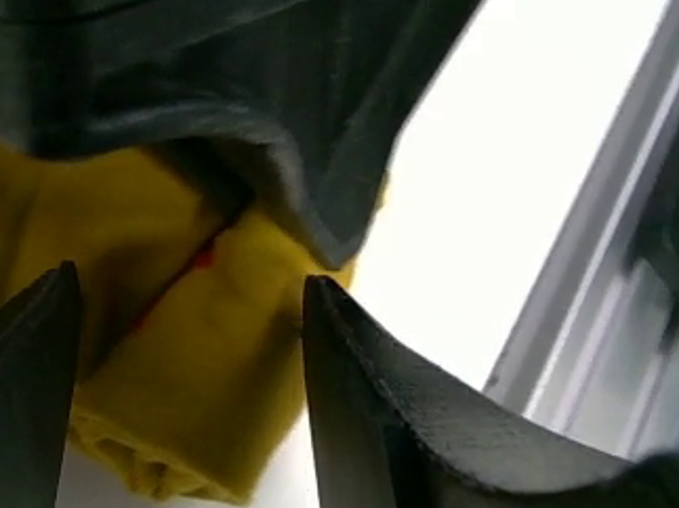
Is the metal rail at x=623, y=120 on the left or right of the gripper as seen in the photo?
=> Looks like right.
